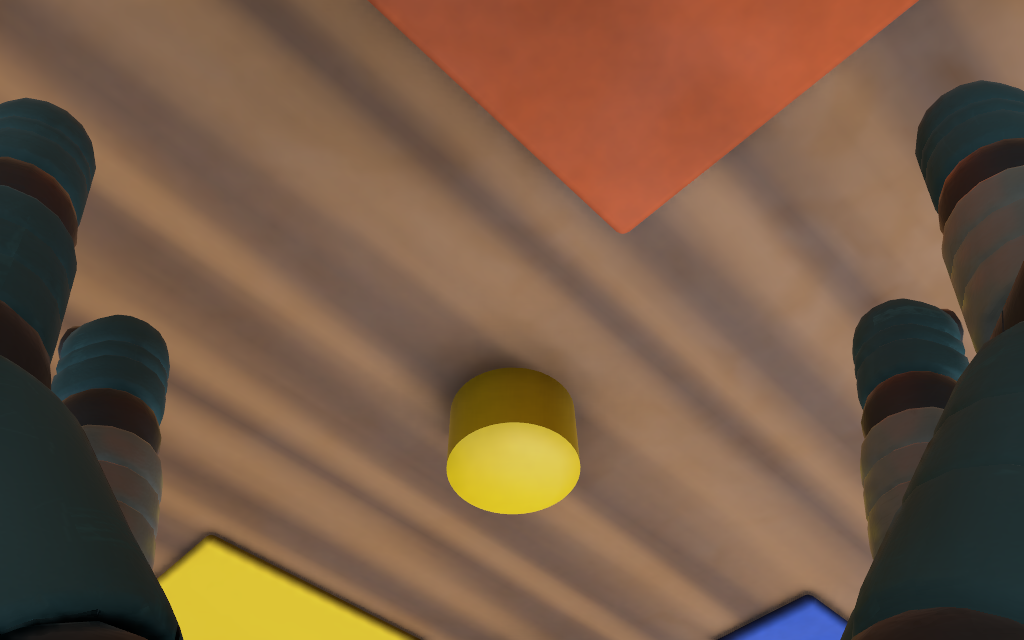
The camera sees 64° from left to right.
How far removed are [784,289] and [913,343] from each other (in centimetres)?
11.2

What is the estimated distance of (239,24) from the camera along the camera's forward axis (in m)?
0.188

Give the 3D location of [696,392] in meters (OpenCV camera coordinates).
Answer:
(0.058, 0.023, 0.259)

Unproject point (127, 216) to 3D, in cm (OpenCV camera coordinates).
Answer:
(-10.3, -2.8, 21.8)

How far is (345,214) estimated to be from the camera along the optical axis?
0.219 metres

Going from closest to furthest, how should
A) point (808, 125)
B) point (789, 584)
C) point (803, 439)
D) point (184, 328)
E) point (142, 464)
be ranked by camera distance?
point (142, 464) < point (808, 125) < point (184, 328) < point (803, 439) < point (789, 584)

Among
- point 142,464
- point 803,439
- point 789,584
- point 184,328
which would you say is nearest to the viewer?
point 142,464

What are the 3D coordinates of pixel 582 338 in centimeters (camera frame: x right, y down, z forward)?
(2.1, 0.6, 24.5)

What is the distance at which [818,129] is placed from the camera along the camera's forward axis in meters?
0.206

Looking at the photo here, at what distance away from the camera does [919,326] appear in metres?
0.128

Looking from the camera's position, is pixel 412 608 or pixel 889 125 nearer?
pixel 889 125

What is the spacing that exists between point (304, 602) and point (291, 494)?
0.187 ft

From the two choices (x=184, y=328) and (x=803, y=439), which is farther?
(x=803, y=439)

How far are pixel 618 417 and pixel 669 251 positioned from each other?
0.210ft

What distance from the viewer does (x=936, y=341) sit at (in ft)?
0.414

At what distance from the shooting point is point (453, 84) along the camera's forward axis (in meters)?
0.197

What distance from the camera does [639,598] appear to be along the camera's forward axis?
325 mm

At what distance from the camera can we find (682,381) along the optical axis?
10.08 inches

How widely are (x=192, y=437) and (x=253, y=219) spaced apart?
0.293 ft

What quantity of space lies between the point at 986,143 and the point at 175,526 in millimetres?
282

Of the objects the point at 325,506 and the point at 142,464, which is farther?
the point at 325,506

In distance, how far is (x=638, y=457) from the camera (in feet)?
0.907

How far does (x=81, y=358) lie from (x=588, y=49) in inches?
4.86
